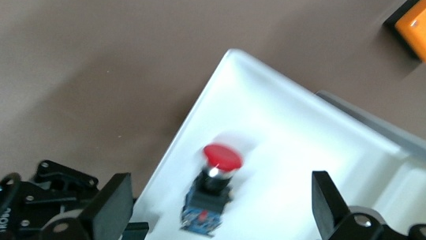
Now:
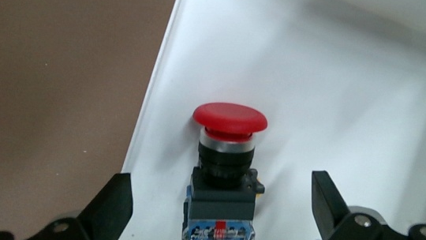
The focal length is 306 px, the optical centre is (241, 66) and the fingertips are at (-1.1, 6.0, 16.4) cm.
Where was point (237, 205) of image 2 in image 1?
[216, 204]
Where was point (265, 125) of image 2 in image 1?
[242, 163]
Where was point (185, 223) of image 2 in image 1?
[185, 207]
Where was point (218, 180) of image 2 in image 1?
[209, 188]
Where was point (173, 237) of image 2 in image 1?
[175, 212]
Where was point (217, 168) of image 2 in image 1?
[209, 183]
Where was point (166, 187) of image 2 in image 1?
[177, 184]
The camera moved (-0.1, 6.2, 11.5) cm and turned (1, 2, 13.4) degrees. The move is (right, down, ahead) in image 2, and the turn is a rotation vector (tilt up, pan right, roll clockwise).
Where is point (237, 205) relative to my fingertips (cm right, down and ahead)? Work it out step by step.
In image 1: (216, 204)
Lens distortion: small, but the shift is too small to rely on once the turn is undone
Depth ~ 14.8 cm
Right of the camera = (x - centre x) * depth / focal length = (237 - 241) * 14.8 / 306 = -0.2 cm
Down from the camera = (y - centre y) * depth / focal length = (205 - 66) * 14.8 / 306 = 6.7 cm
Offset = (right, down, depth) - fingertips = (-0.2, 6.7, 14.8) - (-1.1, 6.0, 16.4) = (0.9, 0.7, -1.6) cm
Between the fingers? yes
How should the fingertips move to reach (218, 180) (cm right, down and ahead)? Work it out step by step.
In image 1: (209, 188)
Lens distortion: small, but the shift is too small to rely on once the turn is undone
Depth ~ 14.8 cm
Right of the camera = (x - centre x) * depth / focal length = (218 - 241) * 14.8 / 306 = -1.1 cm
Down from the camera = (y - centre y) * depth / focal length = (180 - 66) * 14.8 / 306 = 5.5 cm
Offset = (right, down, depth) - fingertips = (-1.1, 5.5, 14.8) - (-1.1, 6.0, 16.4) = (0.0, -0.5, -1.6) cm
Between the fingers? yes
